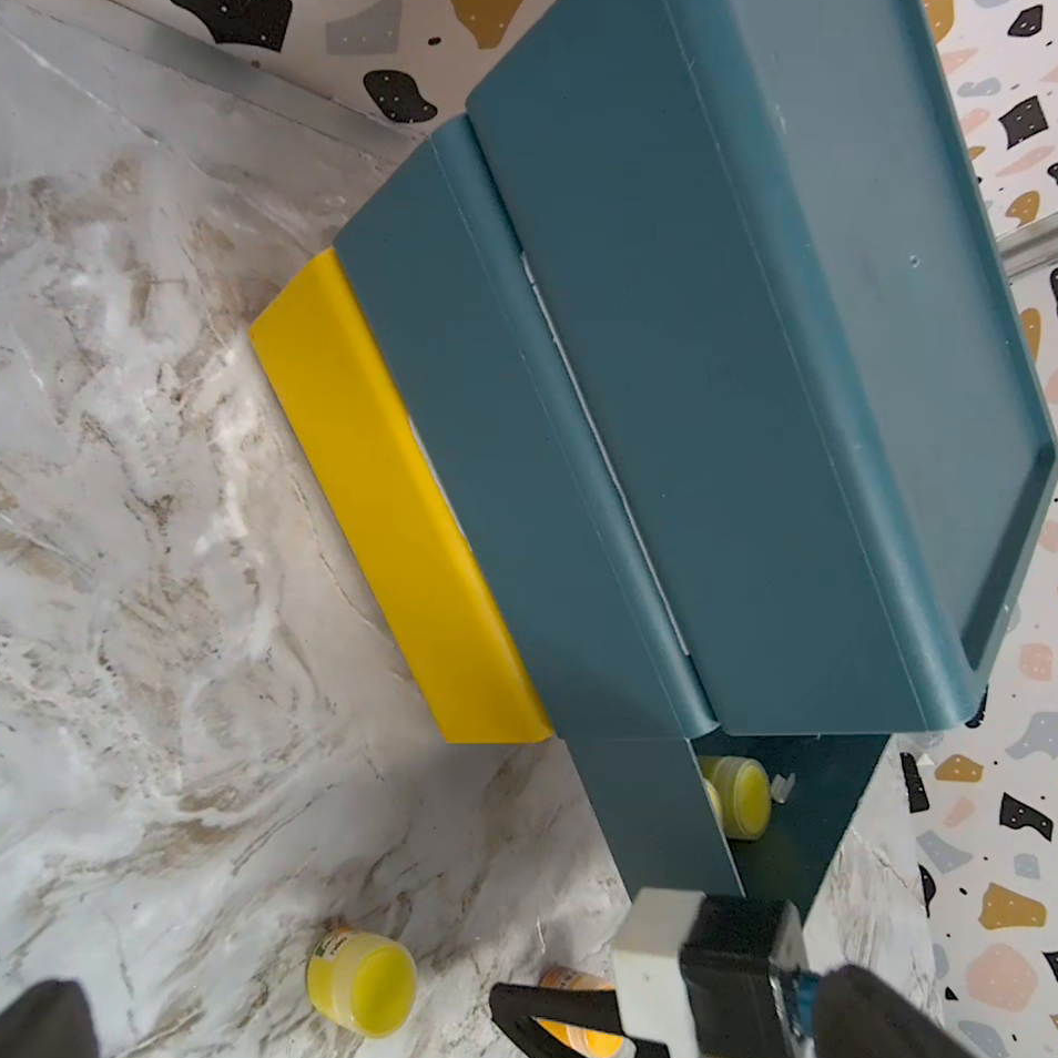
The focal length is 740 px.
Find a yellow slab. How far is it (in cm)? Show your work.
Position in the image: (319, 354)
Edge pixels: (287, 286), (500, 742)
Span in pixels = √((500 - 287)² + (742 - 286)²) = 503 px
Physical span ≈ 19.8 cm
Depth = focal length × physical span / span in pixels = 740 × 19.8 / 503 = 29.1 cm
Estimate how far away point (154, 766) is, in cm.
28.3
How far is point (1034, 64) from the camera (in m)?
0.456
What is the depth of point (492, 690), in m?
0.317
